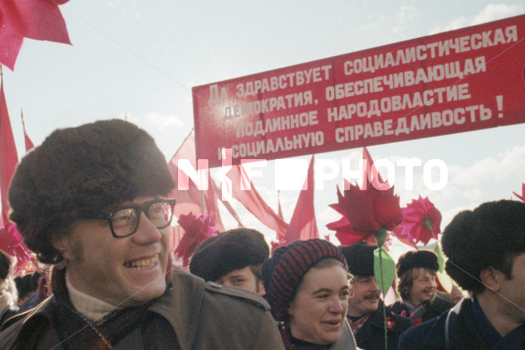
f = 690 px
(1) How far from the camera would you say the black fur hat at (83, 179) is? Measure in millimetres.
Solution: Somewhere near 1110 millimetres.
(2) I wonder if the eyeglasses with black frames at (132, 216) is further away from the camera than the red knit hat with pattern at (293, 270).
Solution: Nope
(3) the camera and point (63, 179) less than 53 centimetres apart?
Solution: Nope
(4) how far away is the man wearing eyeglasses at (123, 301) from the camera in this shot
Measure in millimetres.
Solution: 1138 millimetres.
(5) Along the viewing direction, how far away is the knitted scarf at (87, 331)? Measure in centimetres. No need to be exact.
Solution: That's 114 centimetres.
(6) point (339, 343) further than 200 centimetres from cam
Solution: Nope
